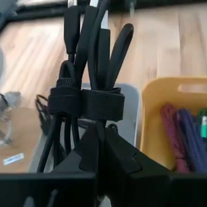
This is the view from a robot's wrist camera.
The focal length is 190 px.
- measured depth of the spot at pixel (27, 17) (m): 0.61
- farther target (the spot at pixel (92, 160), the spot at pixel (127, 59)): spot at pixel (127, 59)
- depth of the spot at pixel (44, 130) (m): 0.26
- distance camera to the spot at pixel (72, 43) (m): 0.11
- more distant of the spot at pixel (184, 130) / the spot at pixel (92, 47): spot at pixel (184, 130)
